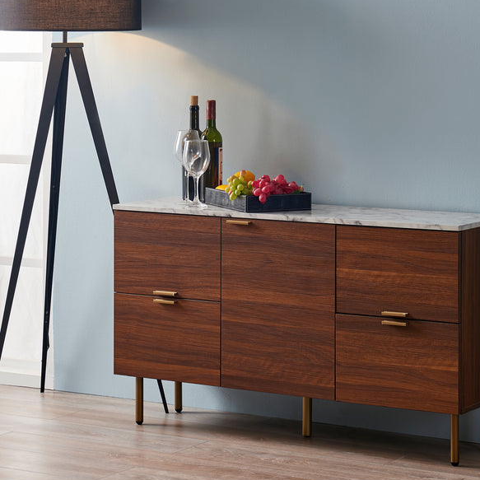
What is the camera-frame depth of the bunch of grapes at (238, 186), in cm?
563.2
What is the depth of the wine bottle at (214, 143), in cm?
599.2
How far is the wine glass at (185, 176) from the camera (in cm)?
586.9
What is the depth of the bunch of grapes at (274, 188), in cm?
562.9
